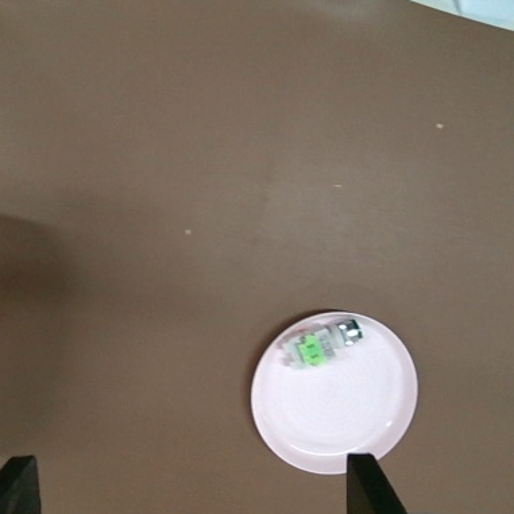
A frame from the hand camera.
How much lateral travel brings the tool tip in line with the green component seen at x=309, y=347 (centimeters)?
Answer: 10.1 cm to the right.
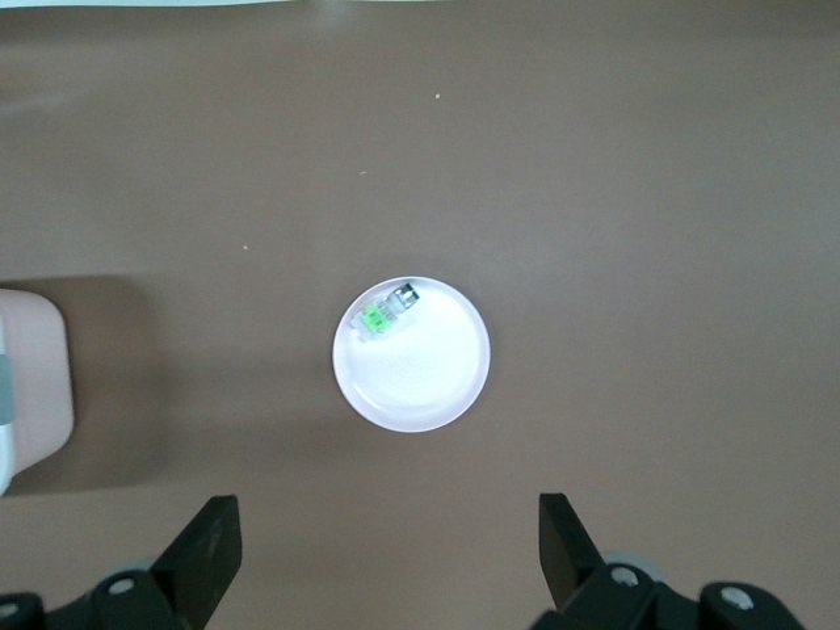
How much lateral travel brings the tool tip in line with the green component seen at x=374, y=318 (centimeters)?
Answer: 4.0 cm to the left.
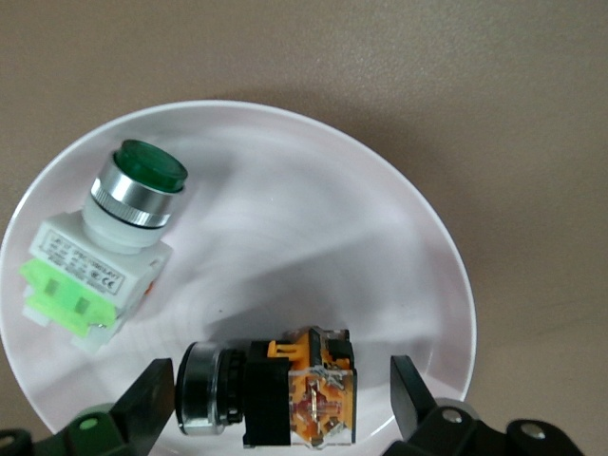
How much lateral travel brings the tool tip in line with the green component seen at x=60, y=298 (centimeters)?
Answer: 7.5 cm to the left.
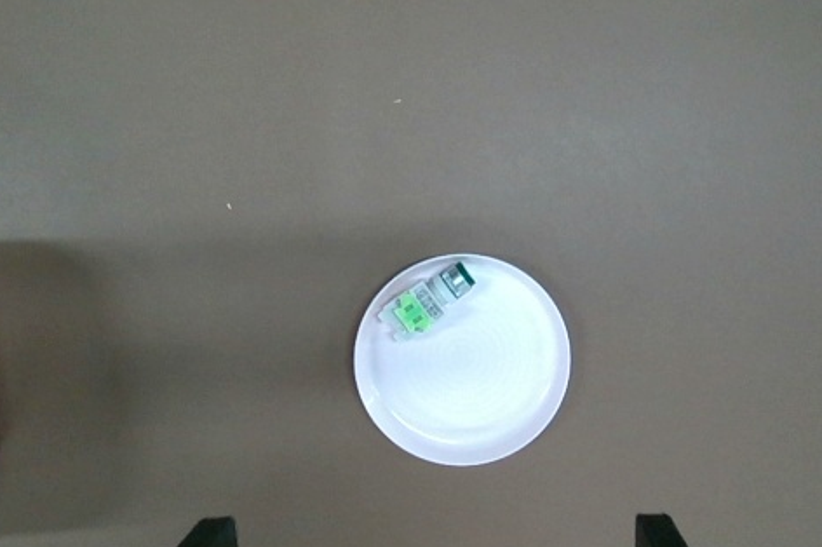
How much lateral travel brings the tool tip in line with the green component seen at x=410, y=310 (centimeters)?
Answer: 4.4 cm to the left.
